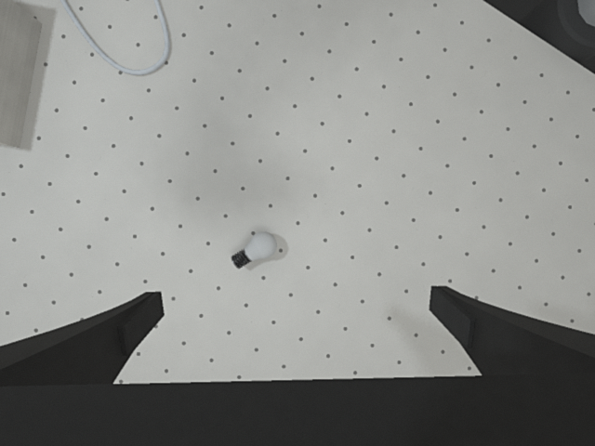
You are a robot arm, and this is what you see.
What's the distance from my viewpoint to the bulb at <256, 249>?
Roughly 27.0 cm.

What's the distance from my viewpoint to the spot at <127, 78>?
Roughly 29.3 cm.

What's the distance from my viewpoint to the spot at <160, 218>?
Roughly 29.4 cm.

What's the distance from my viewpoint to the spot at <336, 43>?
Roughly 29.7 cm.

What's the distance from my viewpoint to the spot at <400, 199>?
Roughly 30.0 cm.

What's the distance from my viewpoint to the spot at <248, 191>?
Roughly 29.6 cm.

